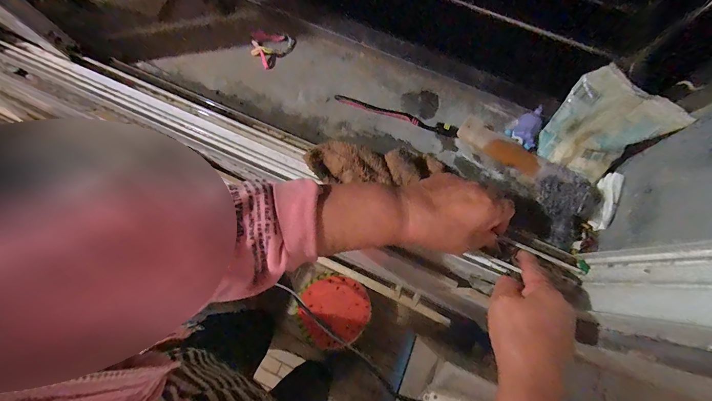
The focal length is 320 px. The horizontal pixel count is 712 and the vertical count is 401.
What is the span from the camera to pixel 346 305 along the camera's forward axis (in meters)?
1.085

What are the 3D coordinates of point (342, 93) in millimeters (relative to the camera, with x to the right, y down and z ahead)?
(-20, -162, 483)

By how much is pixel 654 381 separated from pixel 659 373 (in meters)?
0.018

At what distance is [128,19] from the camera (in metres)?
0.481

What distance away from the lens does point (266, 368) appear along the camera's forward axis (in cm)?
104.6

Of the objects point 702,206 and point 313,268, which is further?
point 313,268

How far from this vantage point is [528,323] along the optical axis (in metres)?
0.295

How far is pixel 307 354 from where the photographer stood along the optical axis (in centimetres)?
107.7

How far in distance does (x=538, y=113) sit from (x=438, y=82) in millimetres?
148

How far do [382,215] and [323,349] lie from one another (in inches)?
36.15

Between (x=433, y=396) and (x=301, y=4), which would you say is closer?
(x=433, y=396)

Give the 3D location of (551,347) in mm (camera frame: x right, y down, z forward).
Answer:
(175, 131, 286)

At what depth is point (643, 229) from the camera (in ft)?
1.150

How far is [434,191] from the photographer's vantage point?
332 mm

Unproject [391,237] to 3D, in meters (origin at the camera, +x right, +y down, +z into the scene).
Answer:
(0.034, 0.036, 0.309)

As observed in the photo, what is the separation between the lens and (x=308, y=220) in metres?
0.283

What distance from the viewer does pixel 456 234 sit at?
0.318 m

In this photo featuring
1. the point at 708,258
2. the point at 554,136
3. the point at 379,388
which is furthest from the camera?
the point at 379,388

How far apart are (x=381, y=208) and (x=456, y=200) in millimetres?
76

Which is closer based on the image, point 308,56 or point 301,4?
point 308,56

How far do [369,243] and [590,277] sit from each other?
27.8 cm

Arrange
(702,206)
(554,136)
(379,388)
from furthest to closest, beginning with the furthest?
1. (379,388)
2. (554,136)
3. (702,206)

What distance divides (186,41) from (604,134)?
0.618 meters
